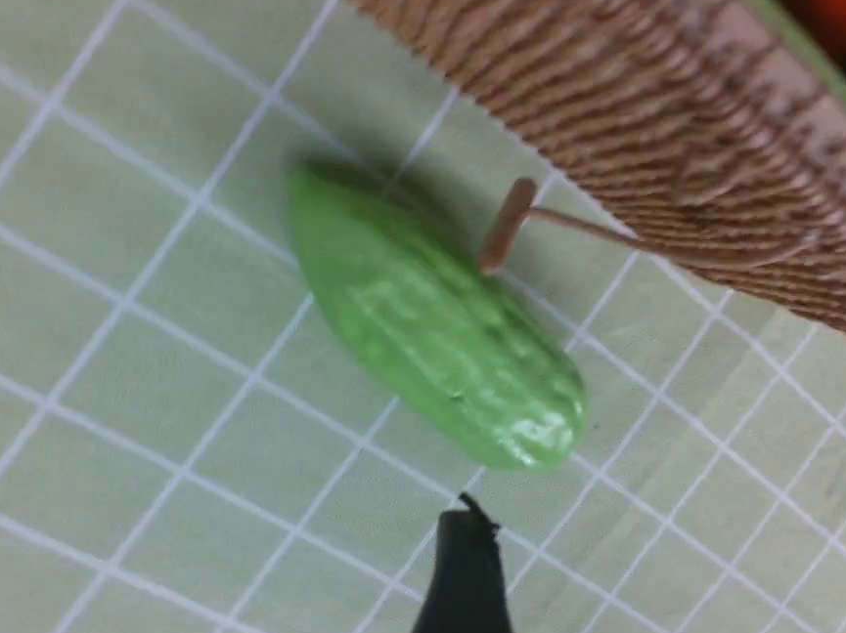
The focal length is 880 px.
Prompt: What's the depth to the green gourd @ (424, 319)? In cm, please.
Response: 24

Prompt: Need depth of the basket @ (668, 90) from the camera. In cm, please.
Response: 18

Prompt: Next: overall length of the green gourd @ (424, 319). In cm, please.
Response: 11

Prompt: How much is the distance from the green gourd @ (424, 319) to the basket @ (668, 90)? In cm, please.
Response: 9

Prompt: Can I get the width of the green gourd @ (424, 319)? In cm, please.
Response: 4

